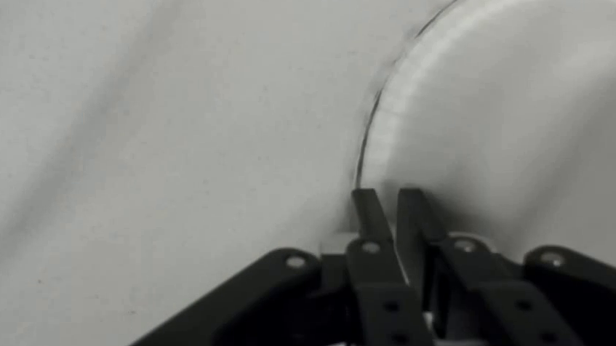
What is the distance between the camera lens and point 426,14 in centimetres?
18.1

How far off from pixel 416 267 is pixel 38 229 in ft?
0.383

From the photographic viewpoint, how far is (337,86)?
0.589 feet

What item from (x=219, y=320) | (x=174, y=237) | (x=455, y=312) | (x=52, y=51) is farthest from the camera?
(x=174, y=237)

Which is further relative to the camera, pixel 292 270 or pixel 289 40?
pixel 289 40

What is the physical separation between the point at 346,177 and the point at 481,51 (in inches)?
2.39

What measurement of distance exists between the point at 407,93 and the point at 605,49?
0.059 metres

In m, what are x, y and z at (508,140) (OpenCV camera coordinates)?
(0.061, -0.010, 0.163)

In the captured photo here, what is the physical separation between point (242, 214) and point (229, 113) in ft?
0.115

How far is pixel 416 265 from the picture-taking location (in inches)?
5.92

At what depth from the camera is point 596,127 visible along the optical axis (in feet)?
0.540

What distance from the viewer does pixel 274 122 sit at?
0.177 m

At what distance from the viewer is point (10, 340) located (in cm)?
17.4

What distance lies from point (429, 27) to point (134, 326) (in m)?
0.142

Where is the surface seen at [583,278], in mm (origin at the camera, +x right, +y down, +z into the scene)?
(58, 22, 115)

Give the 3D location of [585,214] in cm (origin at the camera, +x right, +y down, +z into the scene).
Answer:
(8.8, 1.3, 17.2)

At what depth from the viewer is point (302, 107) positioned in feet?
0.585

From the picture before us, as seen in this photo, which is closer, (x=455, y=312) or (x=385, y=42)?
(x=455, y=312)

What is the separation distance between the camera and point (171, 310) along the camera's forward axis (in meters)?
0.185

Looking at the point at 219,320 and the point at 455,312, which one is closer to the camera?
the point at 219,320

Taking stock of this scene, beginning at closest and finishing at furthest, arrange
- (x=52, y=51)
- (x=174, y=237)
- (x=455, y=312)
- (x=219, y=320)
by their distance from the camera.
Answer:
(x=219, y=320), (x=455, y=312), (x=52, y=51), (x=174, y=237)

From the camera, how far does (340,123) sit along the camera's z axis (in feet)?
0.601

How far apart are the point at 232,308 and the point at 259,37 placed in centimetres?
9.5
